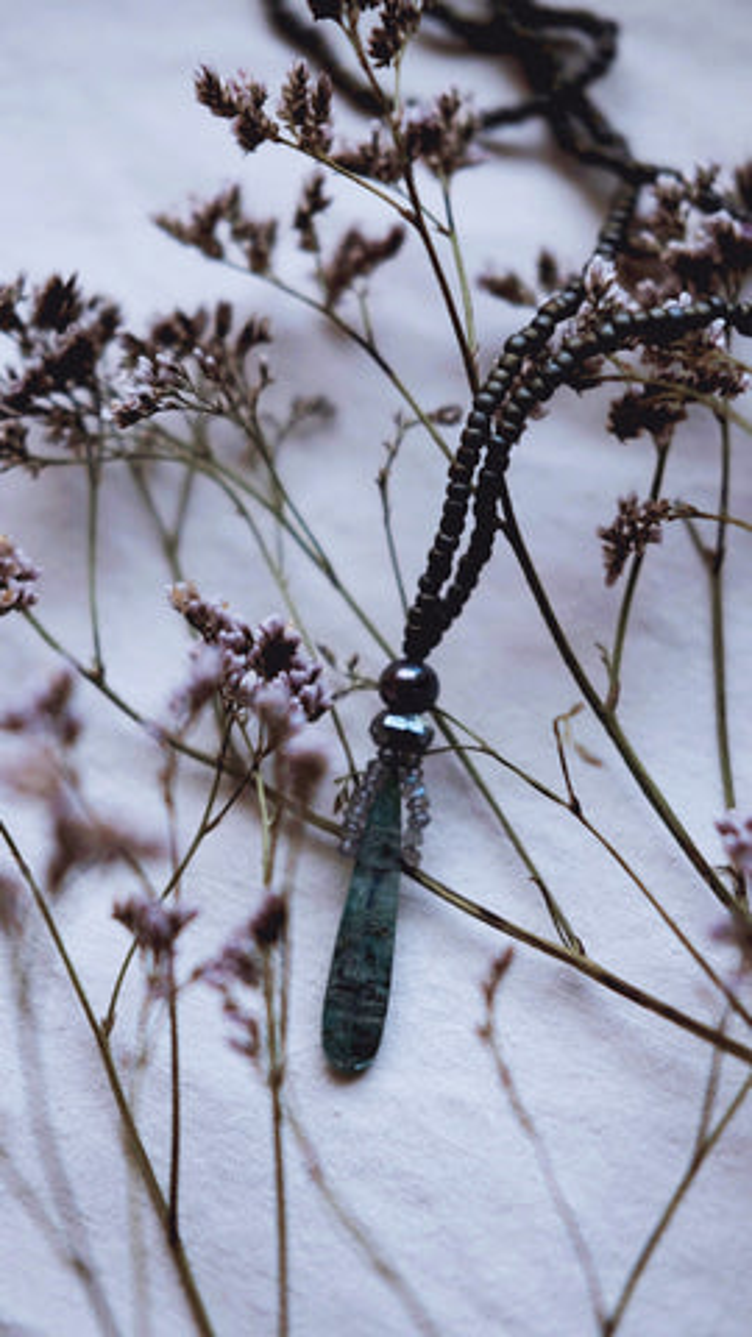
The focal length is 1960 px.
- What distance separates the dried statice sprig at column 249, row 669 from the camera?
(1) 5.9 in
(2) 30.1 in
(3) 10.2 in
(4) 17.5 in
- 3
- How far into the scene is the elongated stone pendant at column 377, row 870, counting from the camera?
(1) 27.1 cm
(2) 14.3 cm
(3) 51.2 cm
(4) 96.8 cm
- 1
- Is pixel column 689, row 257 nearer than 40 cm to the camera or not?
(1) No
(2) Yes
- 2
